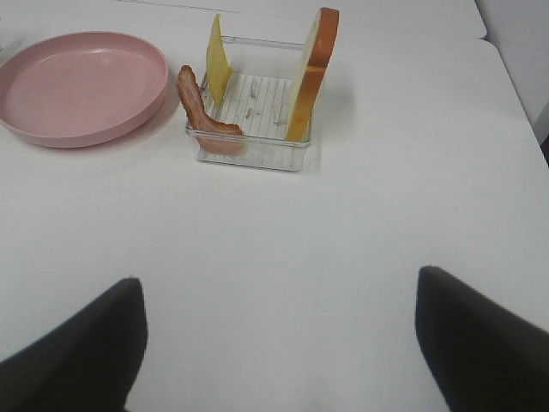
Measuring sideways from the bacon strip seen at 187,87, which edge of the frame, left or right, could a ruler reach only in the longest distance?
Right

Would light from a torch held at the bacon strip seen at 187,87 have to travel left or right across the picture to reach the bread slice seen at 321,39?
Right

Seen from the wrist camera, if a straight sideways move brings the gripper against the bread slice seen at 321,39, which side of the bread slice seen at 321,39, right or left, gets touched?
Left

